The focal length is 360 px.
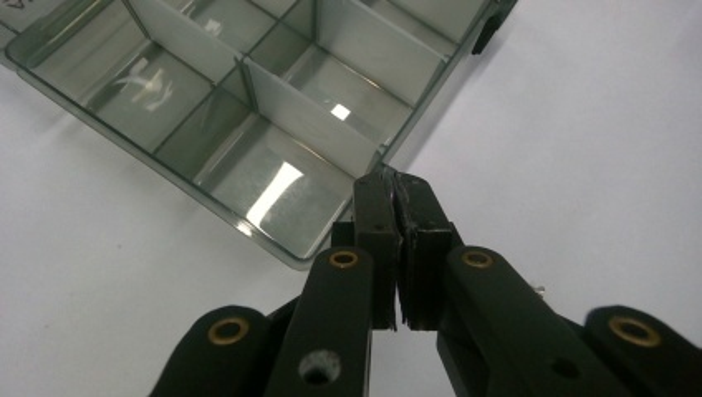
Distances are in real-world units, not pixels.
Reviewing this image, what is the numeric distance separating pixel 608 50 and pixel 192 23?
0.228 meters

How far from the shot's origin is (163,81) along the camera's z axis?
0.559 ft

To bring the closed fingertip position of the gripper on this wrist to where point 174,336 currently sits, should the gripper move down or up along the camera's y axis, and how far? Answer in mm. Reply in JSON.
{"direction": "down", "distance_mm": 49}

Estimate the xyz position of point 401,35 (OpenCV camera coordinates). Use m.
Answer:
(0.021, -0.067, 0.147)

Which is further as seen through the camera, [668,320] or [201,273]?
[668,320]

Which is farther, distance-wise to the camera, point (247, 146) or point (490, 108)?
point (490, 108)

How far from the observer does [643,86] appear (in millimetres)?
209

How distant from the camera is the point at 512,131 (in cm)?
19.1

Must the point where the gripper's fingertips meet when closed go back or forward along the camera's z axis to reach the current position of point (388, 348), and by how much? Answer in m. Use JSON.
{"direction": "forward", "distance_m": 0.042}

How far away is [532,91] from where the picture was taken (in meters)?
0.198

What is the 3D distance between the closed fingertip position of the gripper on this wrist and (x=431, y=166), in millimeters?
76

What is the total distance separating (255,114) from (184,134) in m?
0.048

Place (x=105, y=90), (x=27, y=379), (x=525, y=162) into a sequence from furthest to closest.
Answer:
(x=525, y=162) → (x=105, y=90) → (x=27, y=379)

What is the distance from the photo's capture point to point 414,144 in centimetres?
18.1

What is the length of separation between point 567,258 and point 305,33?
0.168 meters

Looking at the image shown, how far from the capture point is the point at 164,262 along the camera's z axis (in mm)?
152

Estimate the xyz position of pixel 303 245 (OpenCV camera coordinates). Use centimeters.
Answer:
(-2.1, 2.1, 16.0)

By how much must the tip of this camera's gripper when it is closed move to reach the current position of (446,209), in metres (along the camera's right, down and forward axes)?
(0.037, -0.002, 0.062)

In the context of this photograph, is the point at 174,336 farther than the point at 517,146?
No

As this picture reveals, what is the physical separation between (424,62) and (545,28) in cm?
11.1

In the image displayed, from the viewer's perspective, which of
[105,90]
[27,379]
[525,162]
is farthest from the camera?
[525,162]

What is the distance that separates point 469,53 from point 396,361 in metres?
0.164

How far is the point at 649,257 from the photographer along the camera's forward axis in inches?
7.19

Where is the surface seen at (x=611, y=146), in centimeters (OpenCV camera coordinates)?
(14.3, -2.9, 19.6)

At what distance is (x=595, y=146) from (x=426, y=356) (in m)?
0.145

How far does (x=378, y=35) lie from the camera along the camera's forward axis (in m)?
0.155

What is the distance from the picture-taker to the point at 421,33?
0.197 meters
